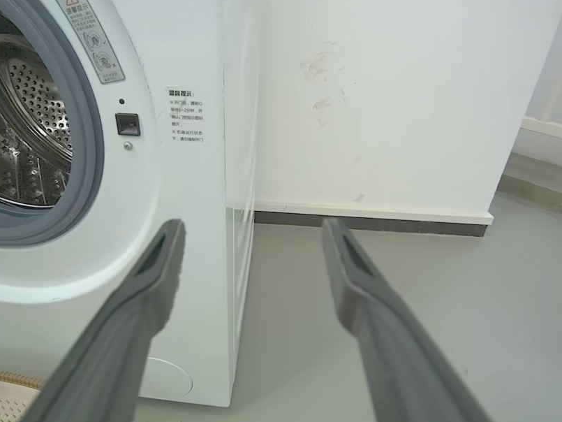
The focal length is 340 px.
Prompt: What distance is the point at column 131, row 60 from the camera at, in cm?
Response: 30.2

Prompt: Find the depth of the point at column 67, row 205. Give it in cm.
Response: 37.8

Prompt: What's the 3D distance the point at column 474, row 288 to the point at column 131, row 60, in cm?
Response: 88.9

